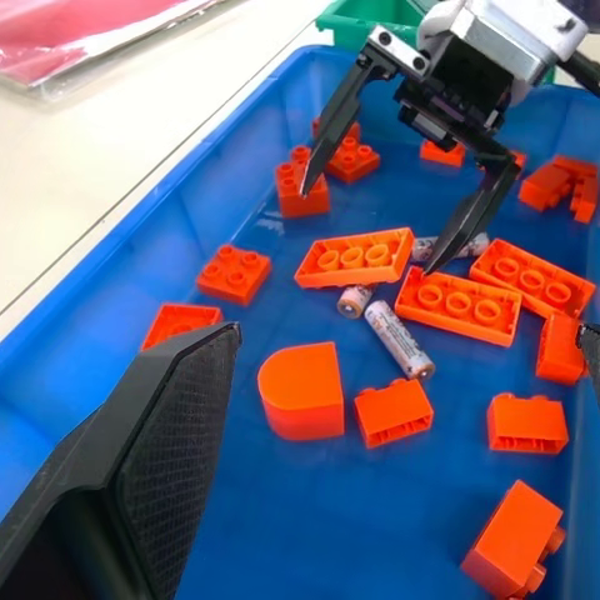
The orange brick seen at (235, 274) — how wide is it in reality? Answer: Edge to edge, the orange brick seen at (235, 274) spans 0.030 metres.
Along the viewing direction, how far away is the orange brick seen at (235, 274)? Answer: Judging by eye, the orange brick seen at (235, 274) is 0.251 metres from the camera.
